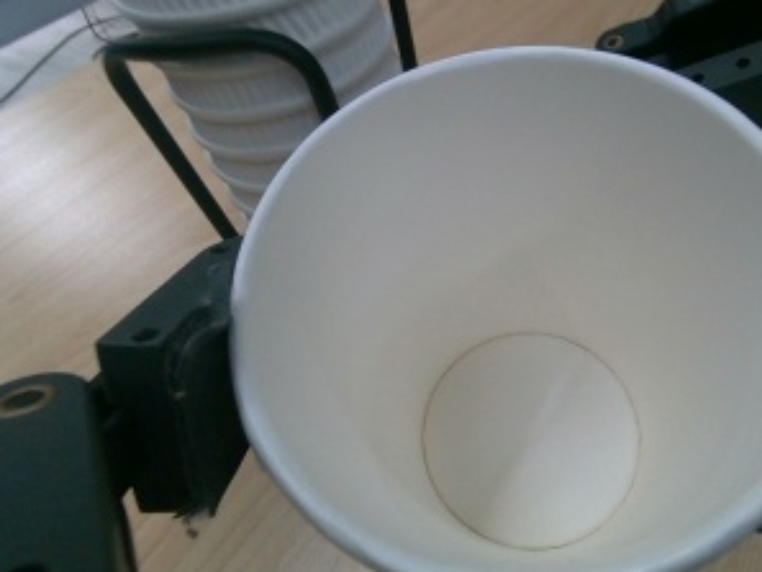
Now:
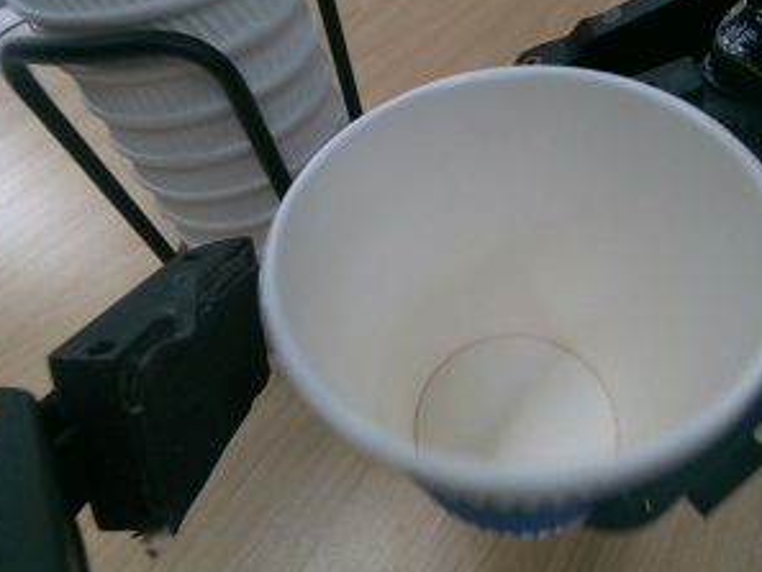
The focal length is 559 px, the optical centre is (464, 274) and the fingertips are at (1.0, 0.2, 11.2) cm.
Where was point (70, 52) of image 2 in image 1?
[167, 50]
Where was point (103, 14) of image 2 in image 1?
[201, 13]
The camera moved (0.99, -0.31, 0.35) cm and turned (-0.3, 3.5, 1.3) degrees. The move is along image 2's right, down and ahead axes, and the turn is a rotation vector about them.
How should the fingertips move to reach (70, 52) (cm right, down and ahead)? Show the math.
Same point in image 1: (167, 50)
Lens distortion: small
Corrected for the turn = (167, 50) rotated by (0.3, -3.5, -1.3) degrees = (116, 46)
Disparity in x = 116 - 70 = 46 px
Pixels from centre = 116 - 464 = -348 px
Depth = (focal length * move right - pixels from centre * move ahead) / disparity = (559 * 0.99 - (-348) * 0.35) / 46 = (553.41 - (-121.8)) / 46 = 675.21 / 46 = 14.7 cm
Right of the camera: about -10.5 cm
Down from the camera: about -5.9 cm
Offset = (right, down, depth) - fingertips = (-10.5, -5.9, 14.7) - (1.0, 0.2, 11.2) = (-11.5, -6.1, 3.5) cm
Between the fingers? no
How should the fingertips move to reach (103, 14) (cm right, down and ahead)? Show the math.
Same point in image 1: (201, 13)
Lens distortion: small
Corrected for the turn = (201, 13) rotated by (0.3, -3.5, -1.3) degrees = (151, 8)
Disparity in x = 151 - 103 = 48 px
Pixels from centre = 151 - 464 = -313 px
Depth = (focal length * move right - pixels from centre * move ahead) / disparity = (559 * 0.99 - (-313) * 0.35) / 48 = (553.41 - (-109.55)) / 48 = 662.96 / 48 = 13.8 cm
Right of the camera = (x - centre x) * depth / focal length = (103 - 464) * 13.8 / 559 = -8.9 cm
Down from the camera = (y - centre y) * depth / focal length = (14 - 274) * 13.8 / 559 = -6.4 cm
Offset = (right, down, depth) - fingertips = (-8.9, -6.4, 13.8) - (1.0, 0.2, 11.2) = (-9.9, -6.6, 2.6) cm
Between the fingers? no
